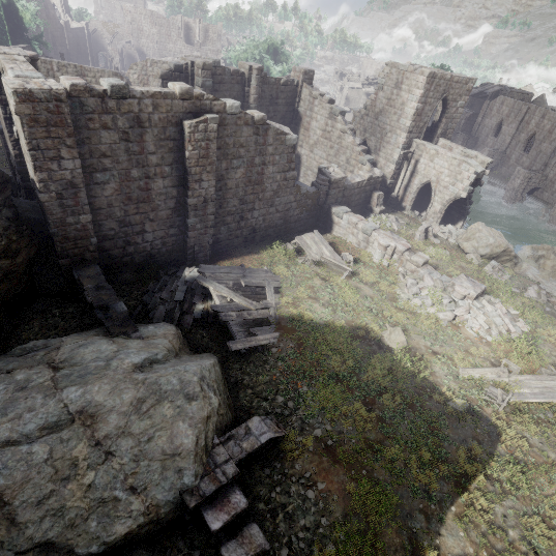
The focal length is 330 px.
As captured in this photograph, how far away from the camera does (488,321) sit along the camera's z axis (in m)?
14.8

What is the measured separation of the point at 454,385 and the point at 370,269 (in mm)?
7661

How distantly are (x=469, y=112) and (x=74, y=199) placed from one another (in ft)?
236

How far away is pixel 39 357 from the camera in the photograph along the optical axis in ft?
31.0

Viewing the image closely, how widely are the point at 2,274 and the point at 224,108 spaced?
9.89 m

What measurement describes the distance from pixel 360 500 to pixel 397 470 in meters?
1.57

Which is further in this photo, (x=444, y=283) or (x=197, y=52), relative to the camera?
(x=197, y=52)

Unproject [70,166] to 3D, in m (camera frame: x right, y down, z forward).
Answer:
(-6.69, -3.62, 10.97)

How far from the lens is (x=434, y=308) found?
15.1m

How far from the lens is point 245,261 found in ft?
56.6

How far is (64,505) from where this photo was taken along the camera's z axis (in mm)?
6810

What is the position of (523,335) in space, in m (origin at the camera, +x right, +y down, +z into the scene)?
(10.29, 2.43, 13.53)

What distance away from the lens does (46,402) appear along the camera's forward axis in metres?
7.90

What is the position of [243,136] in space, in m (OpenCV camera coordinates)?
(-1.49, -6.28, 14.73)

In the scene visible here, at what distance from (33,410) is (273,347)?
713 centimetres

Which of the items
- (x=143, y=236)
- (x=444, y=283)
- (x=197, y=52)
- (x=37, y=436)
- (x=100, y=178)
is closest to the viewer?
(x=37, y=436)

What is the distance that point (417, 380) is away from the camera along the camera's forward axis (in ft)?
37.6

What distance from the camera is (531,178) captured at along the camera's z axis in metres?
43.1

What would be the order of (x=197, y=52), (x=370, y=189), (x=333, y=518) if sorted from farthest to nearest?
(x=197, y=52), (x=370, y=189), (x=333, y=518)

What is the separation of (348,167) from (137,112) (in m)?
16.9

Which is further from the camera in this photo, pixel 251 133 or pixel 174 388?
pixel 251 133

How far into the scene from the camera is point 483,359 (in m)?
13.0

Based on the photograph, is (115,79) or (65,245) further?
(65,245)
